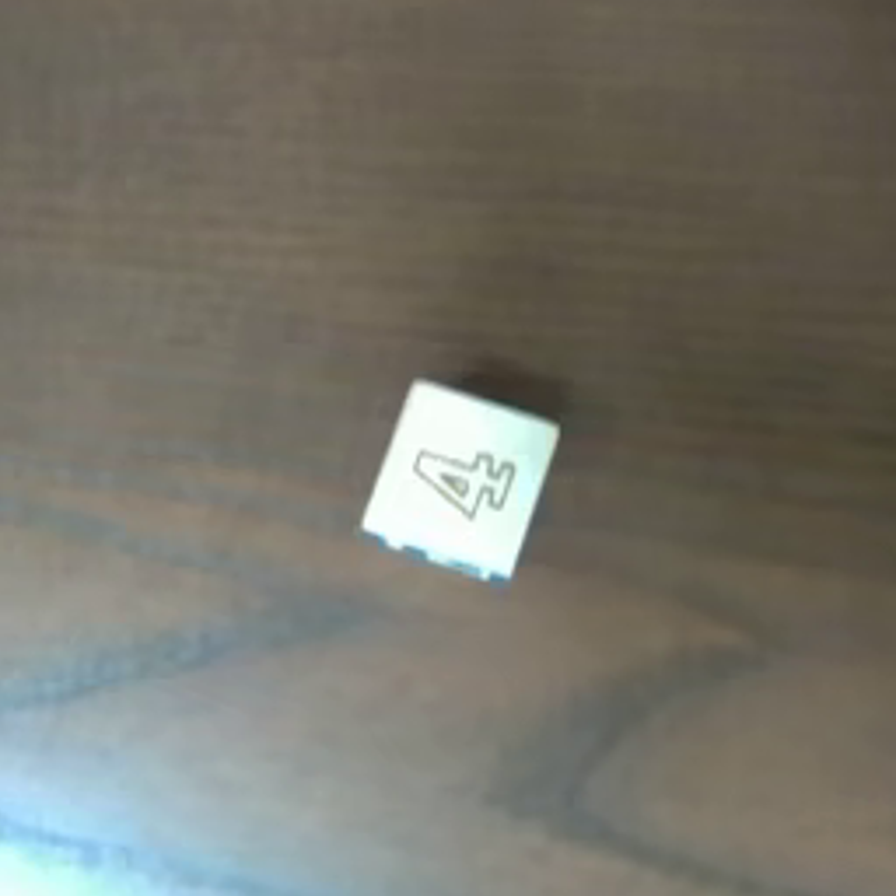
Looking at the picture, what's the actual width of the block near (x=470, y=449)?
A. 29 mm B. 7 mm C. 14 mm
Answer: A.
